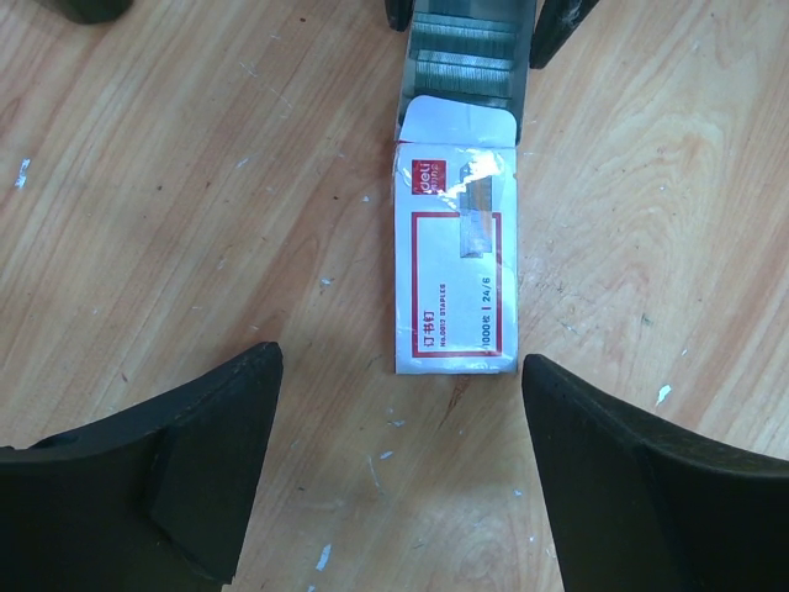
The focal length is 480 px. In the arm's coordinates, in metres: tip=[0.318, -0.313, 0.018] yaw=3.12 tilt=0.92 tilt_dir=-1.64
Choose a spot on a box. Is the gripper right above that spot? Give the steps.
Box: at (456, 185)
Spot straight below the gripper: (399, 360)
Gap right in the image ≈ 0.016 m
Gap up in the image ≈ 0.052 m
Image right, in the arm's axes = (cos(yaw), sin(yaw)) = (cos(3.12), sin(3.12)) = (-1.000, 0.022)
Image up, in the arm's axes = (-sin(yaw), cos(yaw)) = (-0.022, -1.000)
Move = gap right × image right + gap up × image up = 0.016 × (-1.000, 0.022) + 0.052 × (-0.022, -1.000) = (-0.017, -0.052) m
Target = tip + move = (0.318, -0.313) + (-0.017, -0.052) = (0.301, -0.365) m
Length of the move = √((-0.017)² + (-0.052)²) = 0.055 m
Lined up (within 0.02 m)? 0.055 ≥ 0.02, so no
